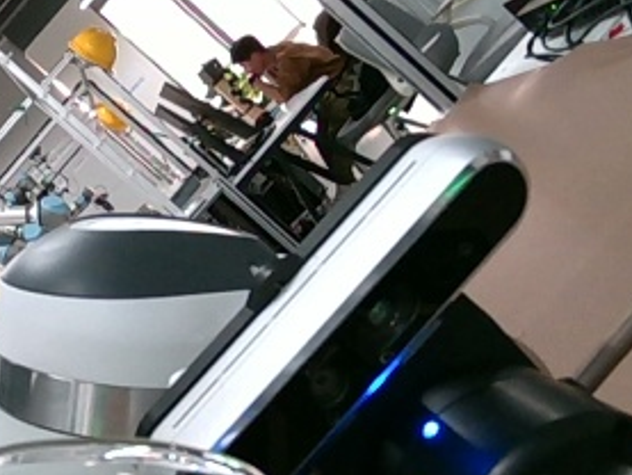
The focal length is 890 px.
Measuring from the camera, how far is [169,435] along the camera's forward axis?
0.702ft

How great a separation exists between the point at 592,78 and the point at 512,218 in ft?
2.903

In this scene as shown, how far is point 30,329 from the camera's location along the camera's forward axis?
0.294 metres

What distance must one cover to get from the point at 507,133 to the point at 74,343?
3.044 ft

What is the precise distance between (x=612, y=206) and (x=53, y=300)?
579 mm

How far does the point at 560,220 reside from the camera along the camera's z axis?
32.62 inches

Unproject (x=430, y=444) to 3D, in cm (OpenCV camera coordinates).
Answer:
(2.7, 5.1, 22.2)

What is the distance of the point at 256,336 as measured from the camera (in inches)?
8.58

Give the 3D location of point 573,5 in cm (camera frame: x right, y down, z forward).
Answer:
(32.1, -29.4, 122.2)

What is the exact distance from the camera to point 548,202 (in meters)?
0.879

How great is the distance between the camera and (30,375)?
294 mm

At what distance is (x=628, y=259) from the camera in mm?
684

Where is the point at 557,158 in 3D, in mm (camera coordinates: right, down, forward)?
(236, -77, 946)

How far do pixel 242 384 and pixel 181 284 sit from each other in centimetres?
8.7

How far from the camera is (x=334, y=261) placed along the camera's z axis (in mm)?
214

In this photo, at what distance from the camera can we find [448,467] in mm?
215

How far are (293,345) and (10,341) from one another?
0.143m
